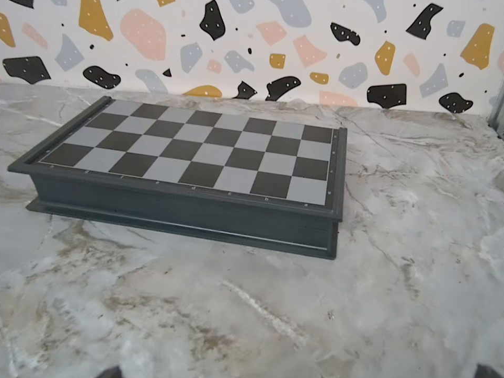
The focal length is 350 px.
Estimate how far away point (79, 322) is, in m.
0.211
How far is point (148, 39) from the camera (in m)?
0.455
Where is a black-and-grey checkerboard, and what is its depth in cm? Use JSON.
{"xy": [155, 142], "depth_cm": 29.8}
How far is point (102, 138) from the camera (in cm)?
29.8
